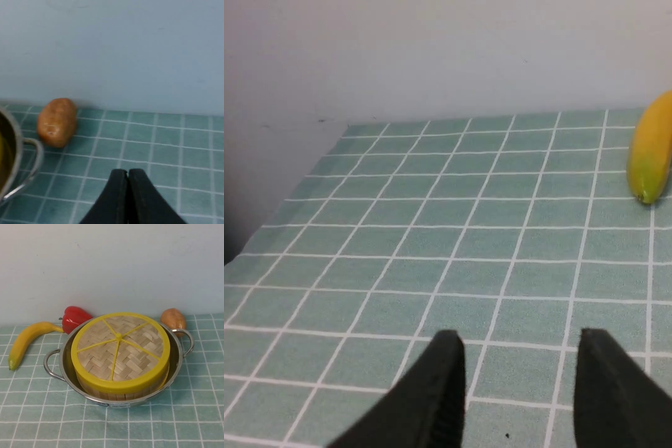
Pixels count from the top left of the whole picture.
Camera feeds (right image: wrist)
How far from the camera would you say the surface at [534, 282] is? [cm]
36.4
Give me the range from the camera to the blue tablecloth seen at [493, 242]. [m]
0.407
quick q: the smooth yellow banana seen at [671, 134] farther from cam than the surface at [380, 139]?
No
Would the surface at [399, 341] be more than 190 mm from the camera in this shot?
Yes
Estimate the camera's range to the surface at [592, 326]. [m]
0.323
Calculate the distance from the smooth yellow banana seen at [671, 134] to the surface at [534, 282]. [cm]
16.8
